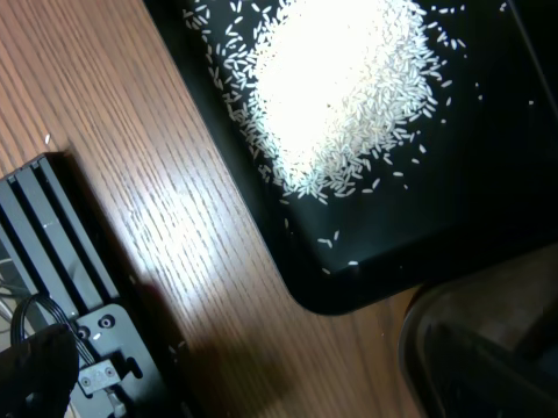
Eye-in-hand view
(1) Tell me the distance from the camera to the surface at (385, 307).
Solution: 25 cm.
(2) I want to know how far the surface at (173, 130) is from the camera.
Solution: It's about 24 cm away.
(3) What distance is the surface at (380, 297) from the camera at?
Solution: 21 cm or so.
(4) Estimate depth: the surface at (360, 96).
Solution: Estimated at 22 cm.
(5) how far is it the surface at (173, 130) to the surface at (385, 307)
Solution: About 18 cm.
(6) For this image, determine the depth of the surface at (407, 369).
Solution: It's roughly 23 cm from the lens.
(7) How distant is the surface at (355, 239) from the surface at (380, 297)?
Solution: Somewhere around 4 cm.
